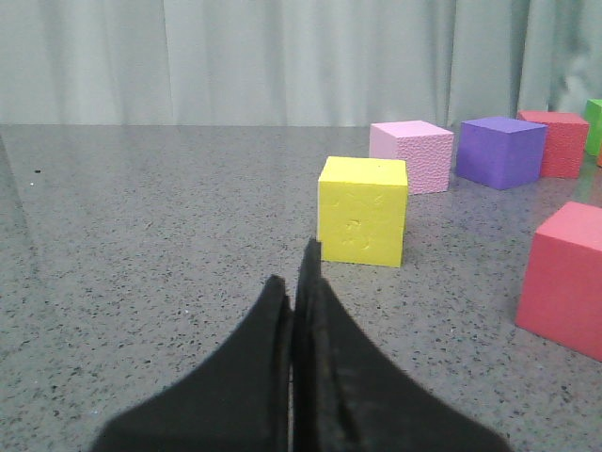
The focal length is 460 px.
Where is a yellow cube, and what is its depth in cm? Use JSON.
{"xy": [364, 212], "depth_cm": 31.7}
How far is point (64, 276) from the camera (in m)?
0.318
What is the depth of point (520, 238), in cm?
36.9
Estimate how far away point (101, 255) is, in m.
0.345
